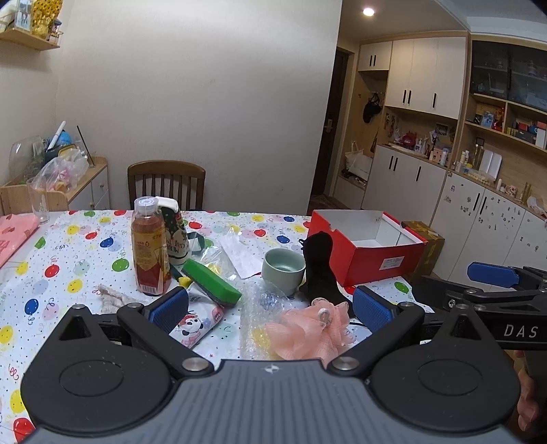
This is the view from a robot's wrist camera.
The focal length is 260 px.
does the camera sit more than 66 centimetres from the surface at 142,169
True or false?
True
How long would a straight line from the surface at 165,353 to the surface at 252,72 be?
142.6 centimetres
Give the 3D distance separating the surface at 476,197 and the surface at 212,64.
198.8 centimetres
